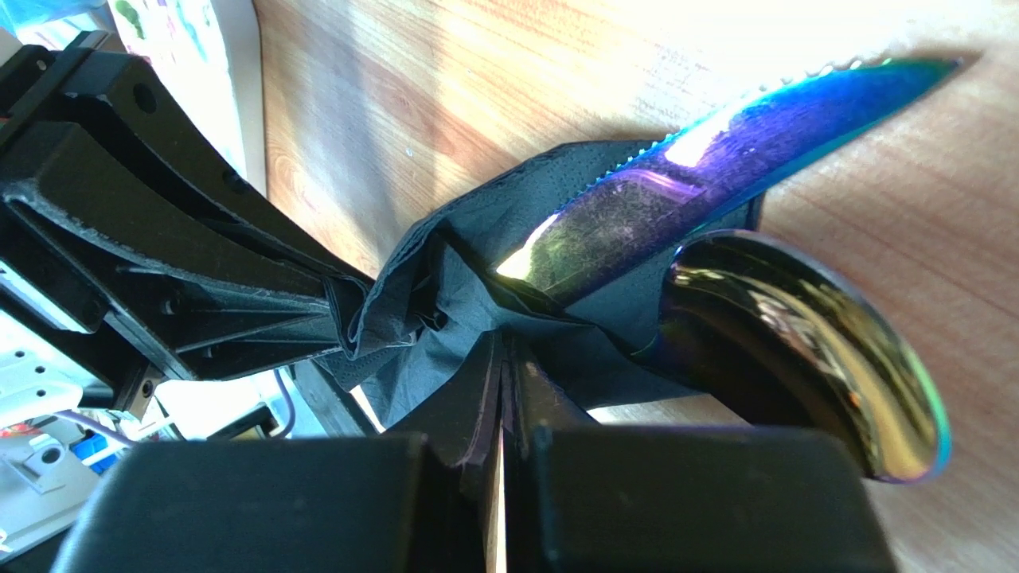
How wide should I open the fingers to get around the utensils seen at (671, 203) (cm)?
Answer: Approx. 1.4 centimetres.
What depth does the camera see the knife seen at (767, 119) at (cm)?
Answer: Approx. 7.4 centimetres.
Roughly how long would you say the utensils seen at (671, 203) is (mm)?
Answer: Approx. 84 millimetres.
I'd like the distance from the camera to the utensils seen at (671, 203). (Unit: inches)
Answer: Approx. 3.6 inches.
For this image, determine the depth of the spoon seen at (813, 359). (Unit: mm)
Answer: Approx. 83 millimetres.
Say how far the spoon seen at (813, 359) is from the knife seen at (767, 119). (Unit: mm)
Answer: Approx. 39 millimetres.
